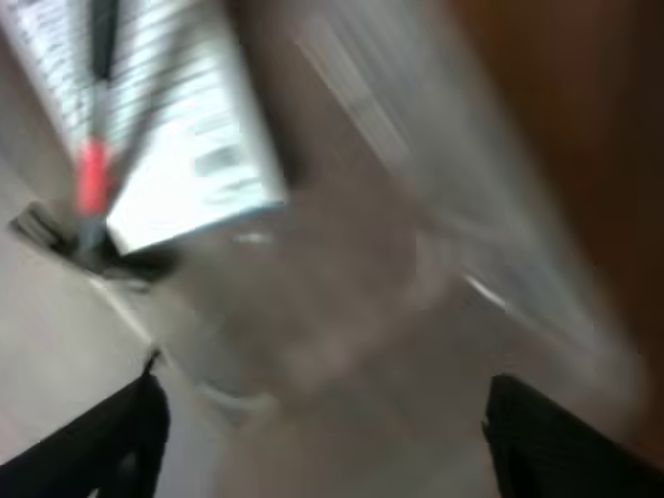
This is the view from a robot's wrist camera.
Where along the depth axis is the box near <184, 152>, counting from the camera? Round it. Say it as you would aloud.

eighteen centimetres

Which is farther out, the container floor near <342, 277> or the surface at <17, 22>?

the container floor near <342, 277>

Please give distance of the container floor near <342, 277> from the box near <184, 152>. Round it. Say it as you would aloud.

ten centimetres

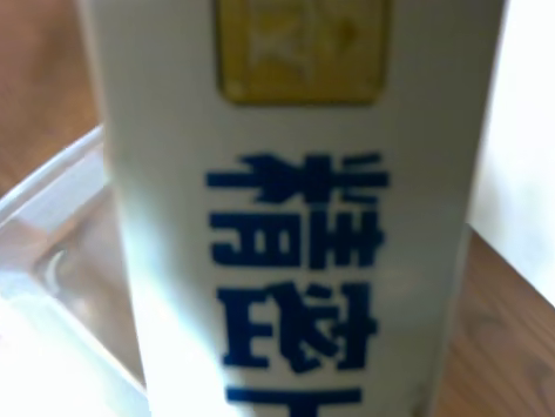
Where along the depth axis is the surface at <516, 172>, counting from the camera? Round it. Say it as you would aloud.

thirty-five centimetres

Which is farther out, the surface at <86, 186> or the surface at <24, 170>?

the surface at <24, 170>

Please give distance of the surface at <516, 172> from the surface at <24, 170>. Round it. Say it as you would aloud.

forty-nine centimetres

